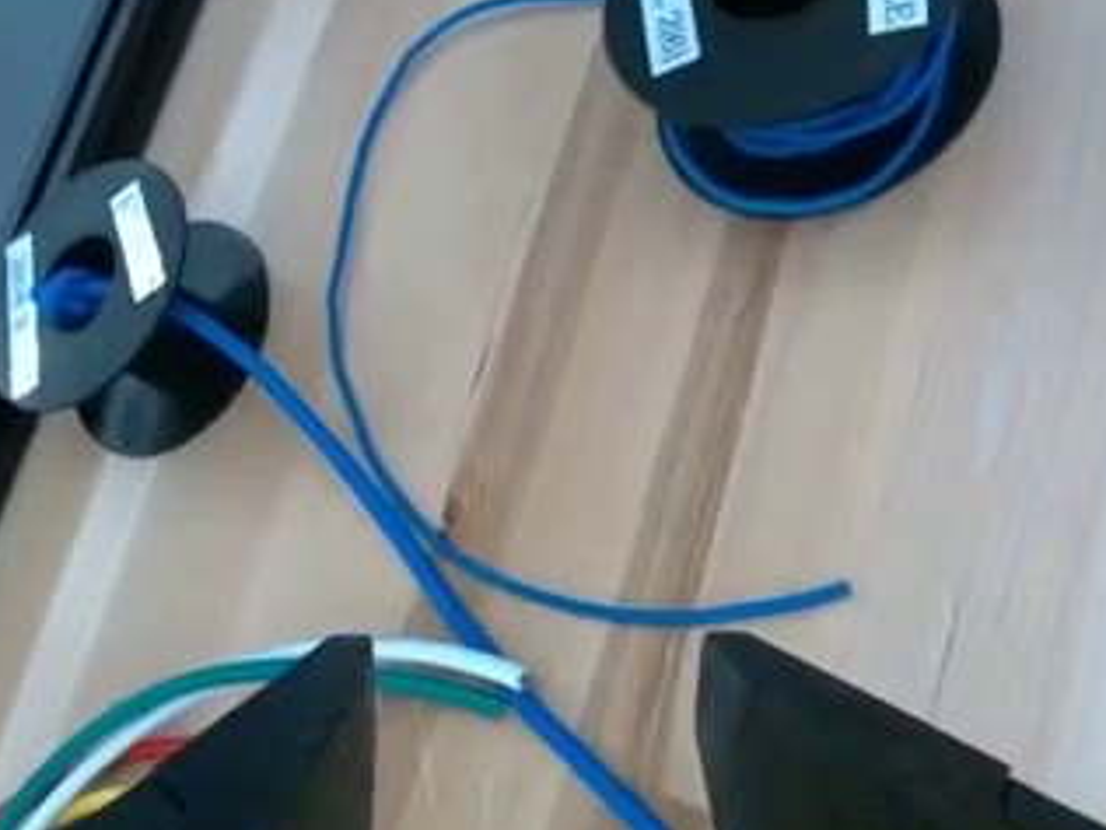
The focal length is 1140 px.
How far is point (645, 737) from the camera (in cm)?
20.8
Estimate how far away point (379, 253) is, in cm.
27.8
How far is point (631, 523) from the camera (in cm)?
22.3
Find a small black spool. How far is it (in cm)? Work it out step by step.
Location: (796, 43)
Edge pixels: (607, 42), (999, 42)
Size in pixels = 999 − 607 = 392 px
True size ≈ 7.5 cm
Depth = focal length × true size / size in pixels = 1140 × 7.5 / 392 = 21.8 cm
